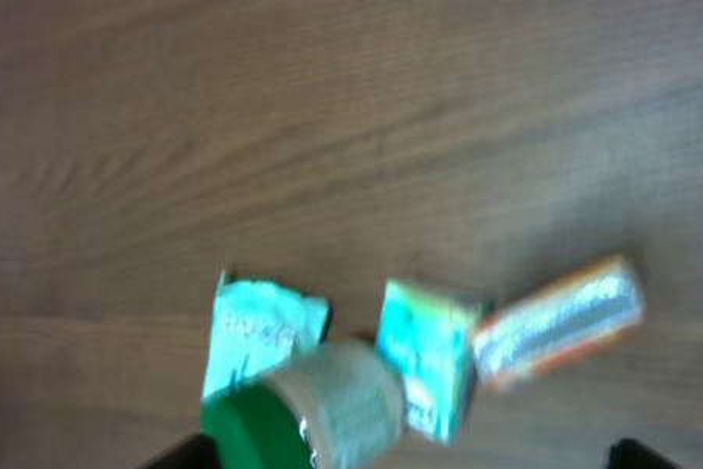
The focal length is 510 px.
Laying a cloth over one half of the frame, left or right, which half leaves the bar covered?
right
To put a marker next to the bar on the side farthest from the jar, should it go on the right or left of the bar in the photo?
right
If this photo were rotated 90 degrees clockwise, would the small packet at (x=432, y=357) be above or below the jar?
below
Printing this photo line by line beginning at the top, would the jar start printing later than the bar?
yes
